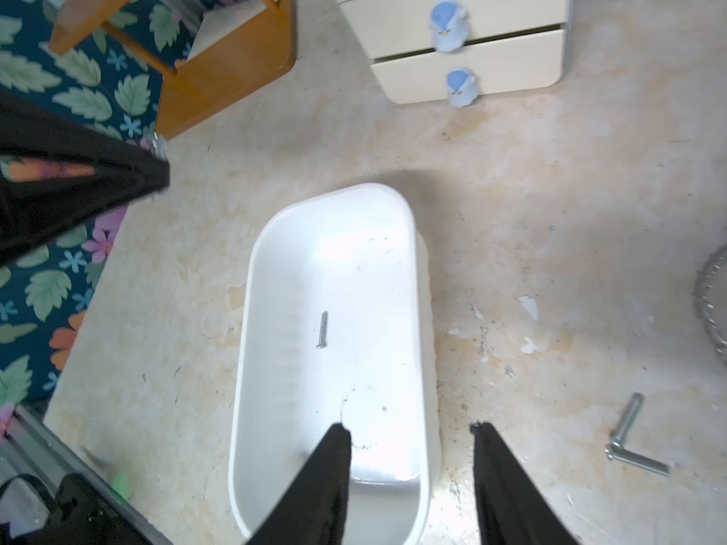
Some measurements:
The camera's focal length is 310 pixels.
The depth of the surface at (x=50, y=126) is 12 centimetres.
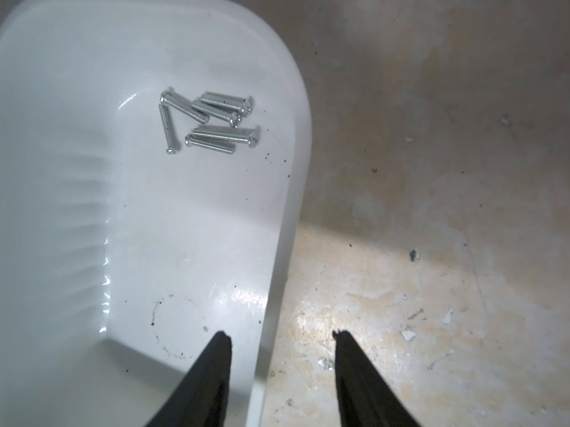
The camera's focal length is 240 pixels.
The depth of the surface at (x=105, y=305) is 18 centimetres.
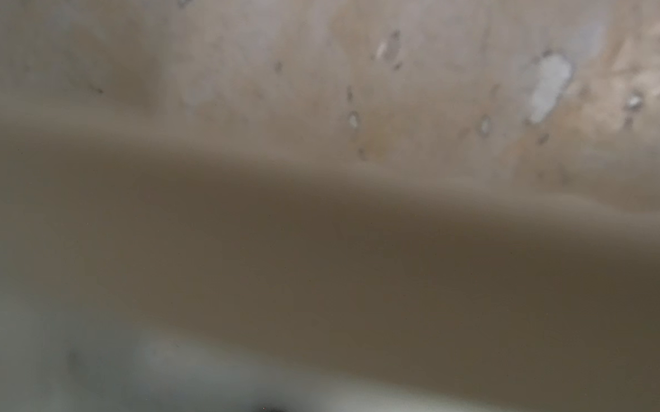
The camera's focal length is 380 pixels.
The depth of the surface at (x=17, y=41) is 8 centimetres.
